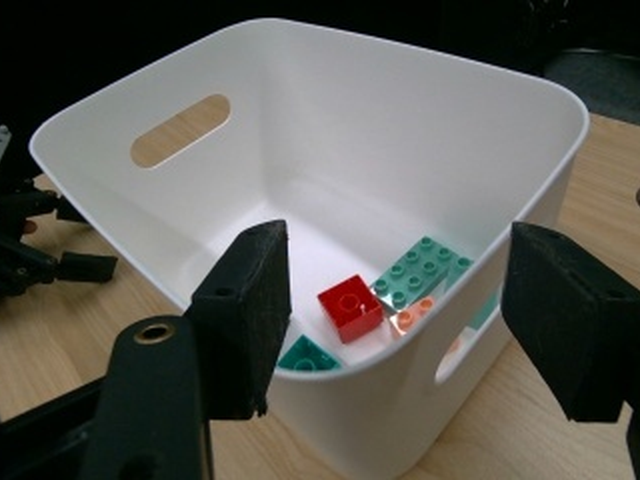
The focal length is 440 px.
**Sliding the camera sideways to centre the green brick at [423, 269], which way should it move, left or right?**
Right

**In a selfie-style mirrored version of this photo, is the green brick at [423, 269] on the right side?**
No

